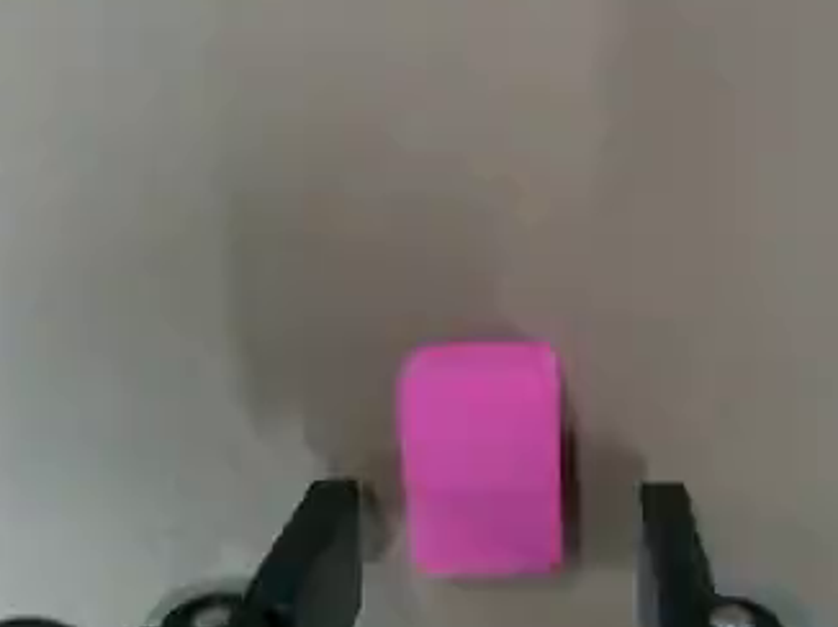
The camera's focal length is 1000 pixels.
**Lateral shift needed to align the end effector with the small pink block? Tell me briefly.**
Should be 0.1 in to the left.

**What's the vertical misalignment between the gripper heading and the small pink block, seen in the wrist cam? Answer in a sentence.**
Shift 0.9 in up to line up.

